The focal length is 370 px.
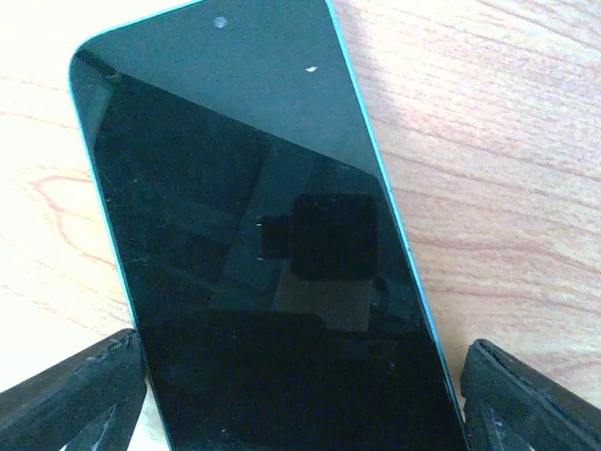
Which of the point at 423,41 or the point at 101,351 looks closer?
the point at 101,351

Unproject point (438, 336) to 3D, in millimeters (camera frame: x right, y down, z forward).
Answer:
(37, 30, 98)

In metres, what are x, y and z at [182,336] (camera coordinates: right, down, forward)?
(-0.030, 0.029, 0.092)

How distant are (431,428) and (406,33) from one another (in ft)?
0.35

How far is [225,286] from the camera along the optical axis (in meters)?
0.09

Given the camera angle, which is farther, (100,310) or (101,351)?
(100,310)

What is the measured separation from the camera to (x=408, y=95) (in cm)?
10.2

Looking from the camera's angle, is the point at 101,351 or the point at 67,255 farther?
the point at 67,255

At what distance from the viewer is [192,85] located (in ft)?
0.31

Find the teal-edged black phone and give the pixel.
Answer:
(254, 235)

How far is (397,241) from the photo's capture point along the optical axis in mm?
93

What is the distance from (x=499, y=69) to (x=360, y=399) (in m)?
0.10

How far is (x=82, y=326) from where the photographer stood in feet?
0.32

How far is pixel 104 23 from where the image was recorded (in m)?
0.10

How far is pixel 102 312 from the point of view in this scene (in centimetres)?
9.9

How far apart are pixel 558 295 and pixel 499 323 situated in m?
0.02

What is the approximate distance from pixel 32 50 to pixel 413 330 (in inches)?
5.08

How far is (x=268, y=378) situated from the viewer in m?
0.09
